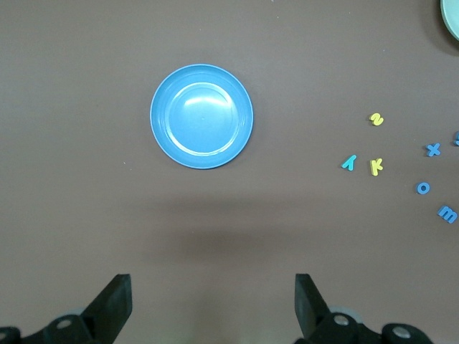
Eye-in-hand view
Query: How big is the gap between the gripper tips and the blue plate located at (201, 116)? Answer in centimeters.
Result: 42.5cm
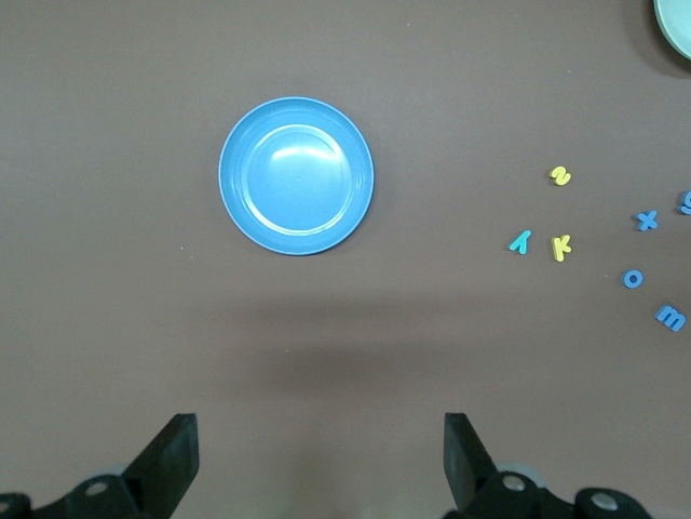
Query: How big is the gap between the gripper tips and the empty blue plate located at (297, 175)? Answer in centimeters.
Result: 42.6cm
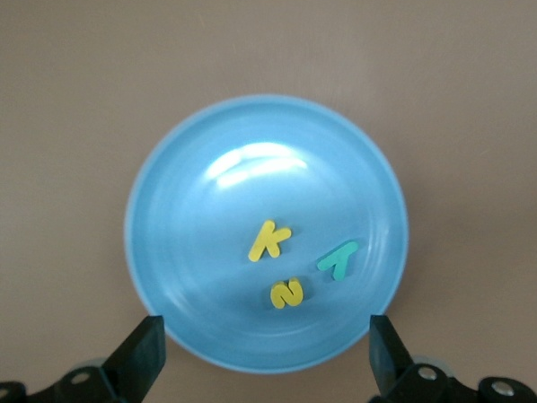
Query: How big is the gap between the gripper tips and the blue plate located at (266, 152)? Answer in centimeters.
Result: 13.2cm
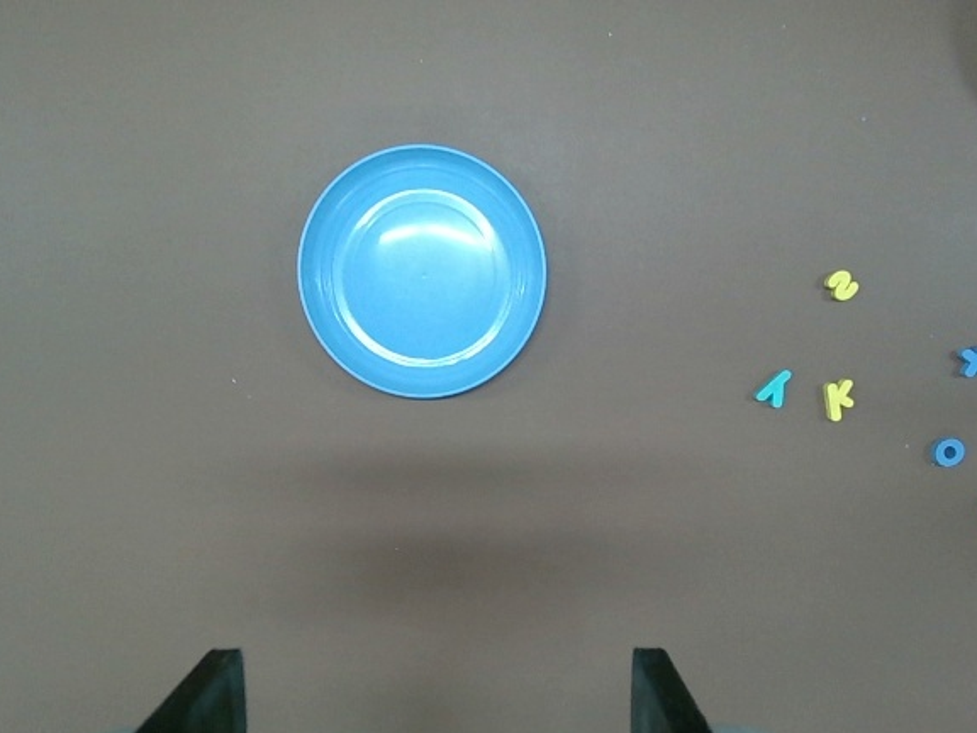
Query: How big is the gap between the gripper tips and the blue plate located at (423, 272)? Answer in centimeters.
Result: 41.5cm
